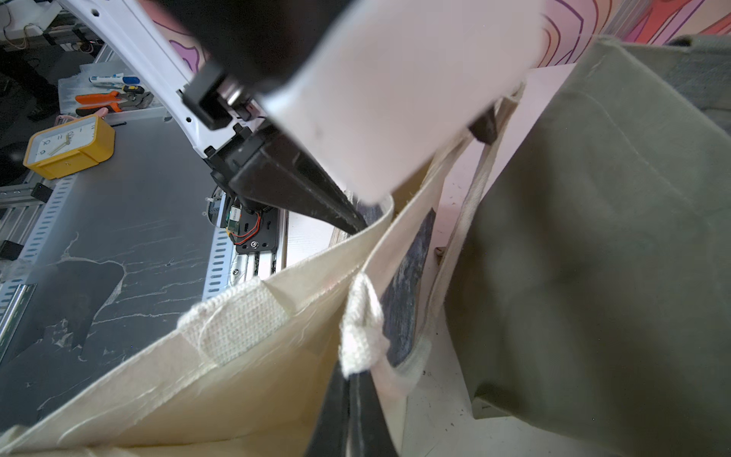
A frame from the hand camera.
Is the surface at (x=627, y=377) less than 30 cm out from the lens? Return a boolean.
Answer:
True
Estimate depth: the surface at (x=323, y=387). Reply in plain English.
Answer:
I'd say 24.5 cm.
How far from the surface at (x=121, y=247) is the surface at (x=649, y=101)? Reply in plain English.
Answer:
Best guess: 67.6 cm.
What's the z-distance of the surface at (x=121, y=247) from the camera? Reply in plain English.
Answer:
Roughly 46.7 cm from the viewpoint.
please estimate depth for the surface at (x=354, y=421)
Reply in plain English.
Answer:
Estimated at 7.0 cm.
